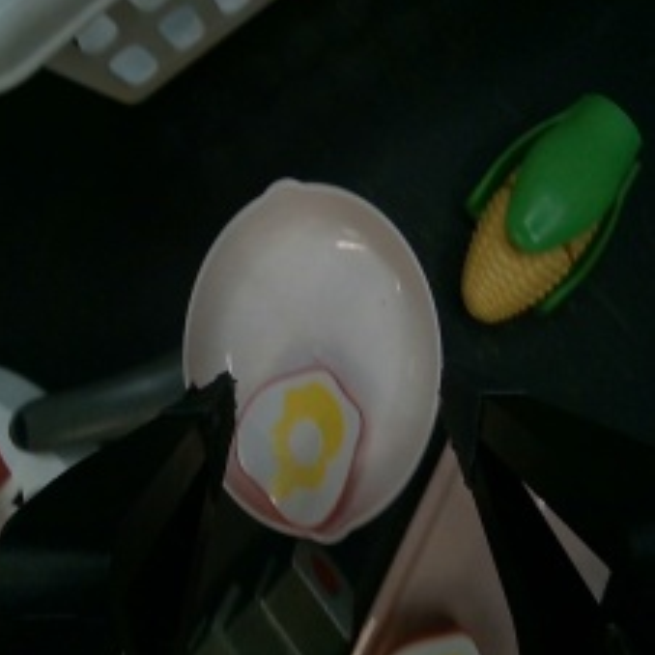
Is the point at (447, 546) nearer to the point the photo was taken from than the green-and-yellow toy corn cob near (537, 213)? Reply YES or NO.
NO
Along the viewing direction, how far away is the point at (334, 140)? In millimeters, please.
232 mm
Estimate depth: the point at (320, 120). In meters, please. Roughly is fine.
0.23 m
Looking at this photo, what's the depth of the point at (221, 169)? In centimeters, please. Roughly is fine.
24 cm
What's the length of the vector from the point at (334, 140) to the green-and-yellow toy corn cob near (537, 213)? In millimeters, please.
101 mm
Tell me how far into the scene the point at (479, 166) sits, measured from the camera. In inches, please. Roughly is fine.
9 in
